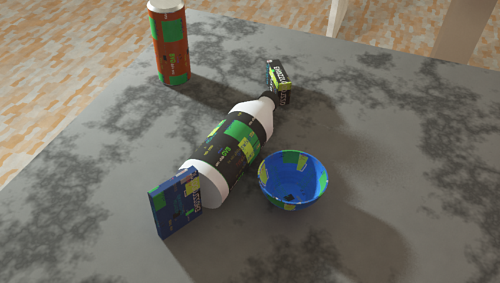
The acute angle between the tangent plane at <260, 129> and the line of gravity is 38°.
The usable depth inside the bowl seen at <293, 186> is 4 centimeters.
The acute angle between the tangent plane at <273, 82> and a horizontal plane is 90°.
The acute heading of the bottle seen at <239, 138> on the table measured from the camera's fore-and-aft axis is 27°.
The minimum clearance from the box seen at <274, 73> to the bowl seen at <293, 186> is 14 centimeters.
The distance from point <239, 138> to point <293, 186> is 9 centimeters.
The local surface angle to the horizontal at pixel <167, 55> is 90°.
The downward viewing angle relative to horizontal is 45°.
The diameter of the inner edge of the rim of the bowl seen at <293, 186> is 8 centimeters.
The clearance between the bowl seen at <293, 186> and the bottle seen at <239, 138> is 2 centimeters.
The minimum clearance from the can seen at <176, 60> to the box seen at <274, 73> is 12 centimeters.
